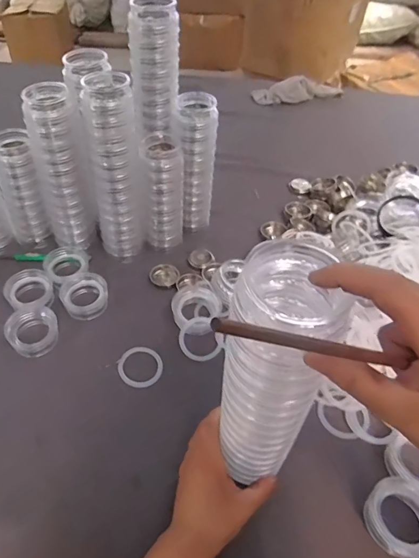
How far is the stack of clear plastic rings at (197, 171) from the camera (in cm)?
65.7
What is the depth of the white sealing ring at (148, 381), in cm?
53.4
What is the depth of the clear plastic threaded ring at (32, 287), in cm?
60.5
